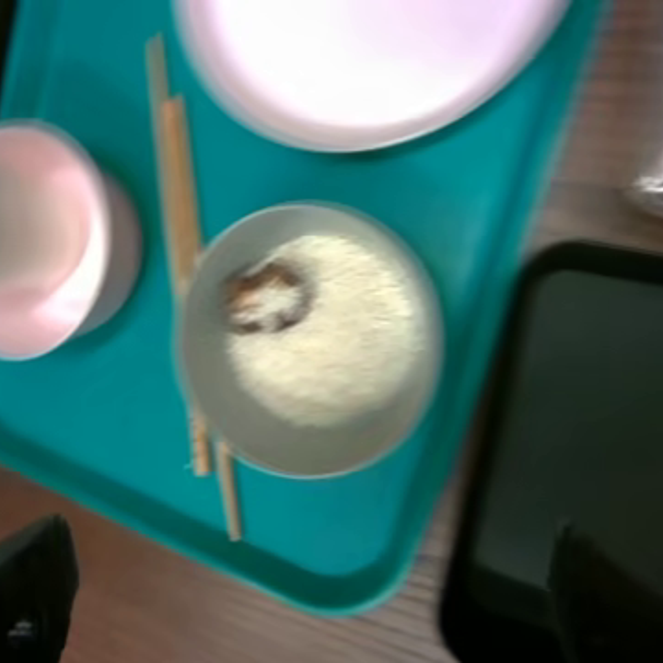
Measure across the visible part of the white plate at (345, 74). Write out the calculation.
True size: about 14.7 cm
Edges: (201, 75), (514, 75)
Size in pixels = 514 - 201 = 313 px
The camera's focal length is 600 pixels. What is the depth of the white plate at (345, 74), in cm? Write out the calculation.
Distance from the camera = focal length * true size / size in pixels = 600 * 14.7 / 313 = 28.2 cm
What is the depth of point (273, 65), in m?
0.295
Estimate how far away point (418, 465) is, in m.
0.288
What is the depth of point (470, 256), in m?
0.279
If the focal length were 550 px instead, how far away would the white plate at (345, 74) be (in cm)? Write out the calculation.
Distance from the camera = focal length * true size / size in pixels = 550 * 14.7 / 313 = 25.8 cm
